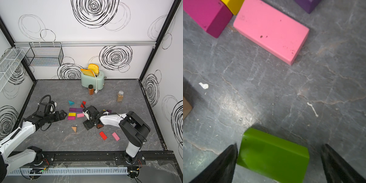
(1) In this image, how far are the gripper's fingertips from the green brick at column 273, row 157? Tell me briefly.
Solution: 1 centimetre, roughly.
